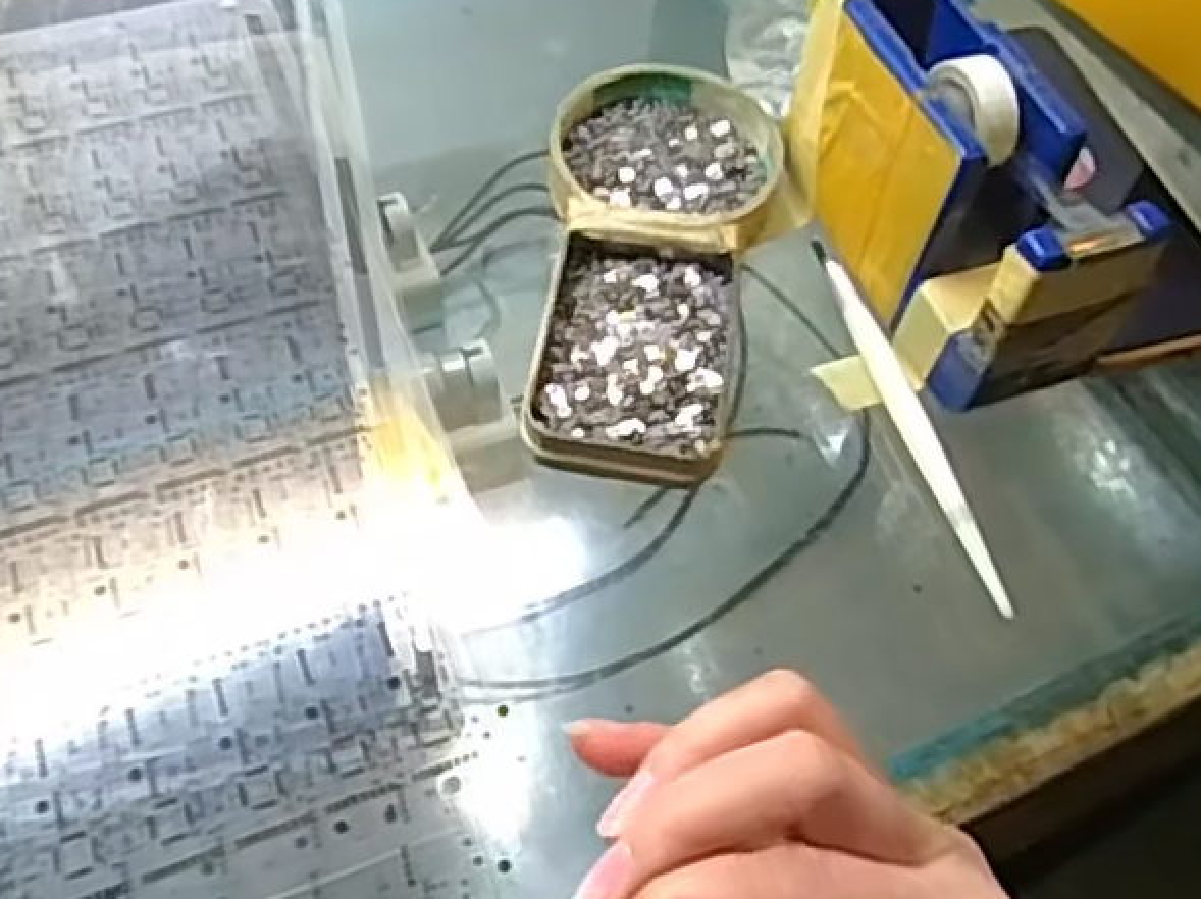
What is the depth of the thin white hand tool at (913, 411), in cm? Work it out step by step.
Edges: (812, 239), (1014, 605)
Physical span parallel to the image plane ≈ 13.4 cm
Apparent span = √((1014 − 812)² + (605 − 239)²) = 418 px
Focal length ≈ 1190 px
Depth = focal length × physical span / apparent span = 1190 × 13.4 / 418 = 38.1 cm
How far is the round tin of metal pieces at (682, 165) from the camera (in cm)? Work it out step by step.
Edges: (548, 157), (785, 157)
Physical span parallel to the image plane ≈ 8.5 cm
Apparent span = 785 − 548 = 237 px
Depth = focal length × physical span / apparent span = 1190 × 8.5 / 237 = 42.7 cm
